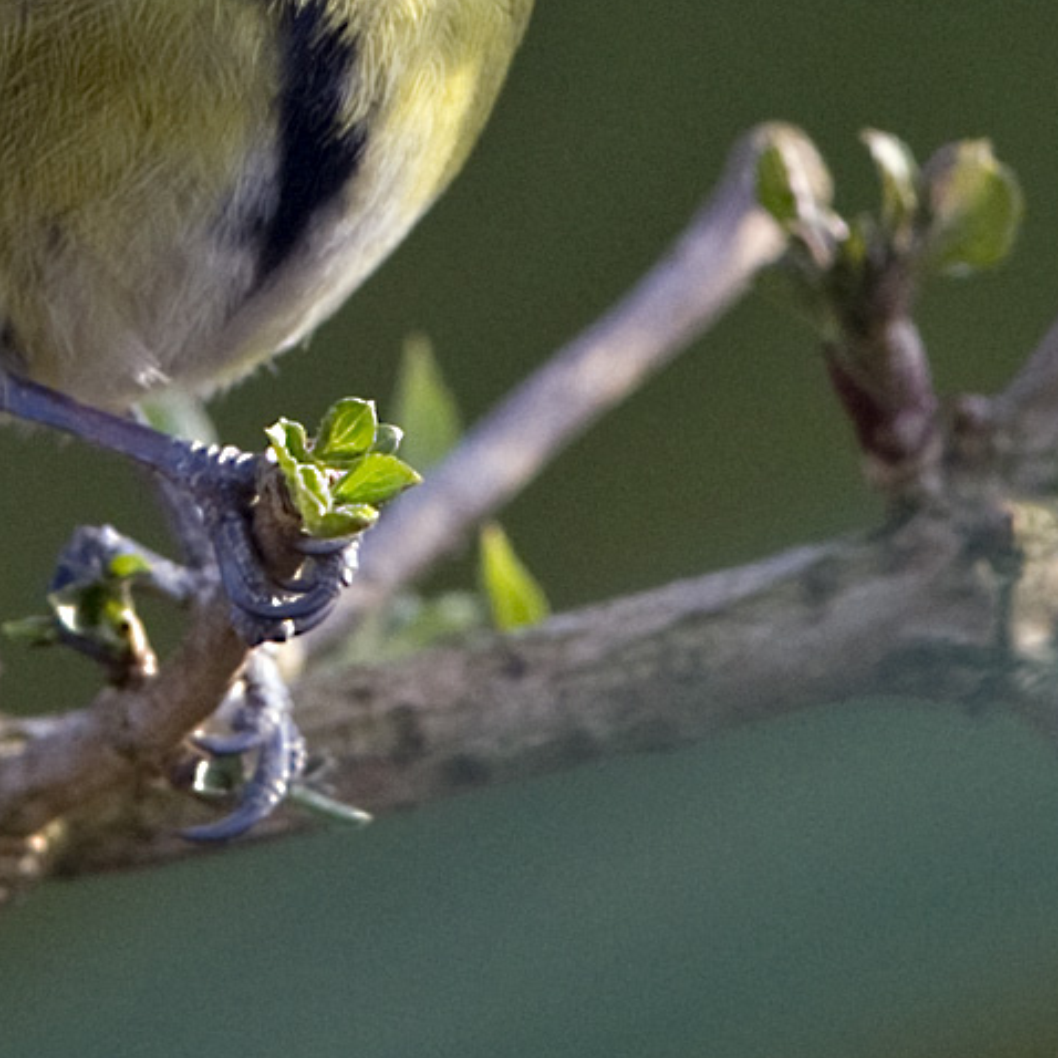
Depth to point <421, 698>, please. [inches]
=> 9 in
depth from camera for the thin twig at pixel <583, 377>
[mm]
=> 263 mm
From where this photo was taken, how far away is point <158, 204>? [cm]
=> 24 cm
